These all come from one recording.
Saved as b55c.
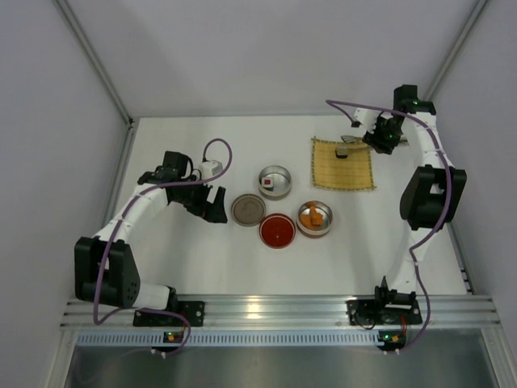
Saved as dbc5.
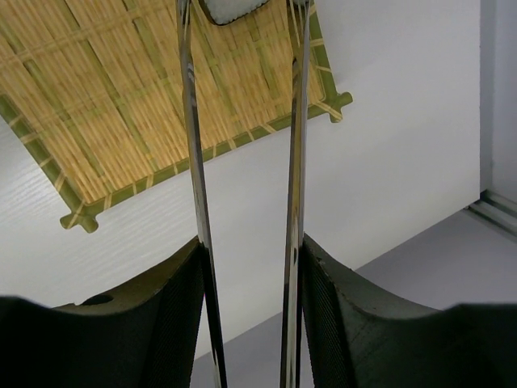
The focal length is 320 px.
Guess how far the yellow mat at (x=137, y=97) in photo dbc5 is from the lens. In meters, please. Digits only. 0.212
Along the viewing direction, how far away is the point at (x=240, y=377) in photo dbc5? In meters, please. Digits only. 0.371
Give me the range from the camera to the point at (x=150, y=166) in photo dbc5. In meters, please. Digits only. 0.231
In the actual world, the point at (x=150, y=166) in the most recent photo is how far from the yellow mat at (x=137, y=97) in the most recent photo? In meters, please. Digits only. 0.049
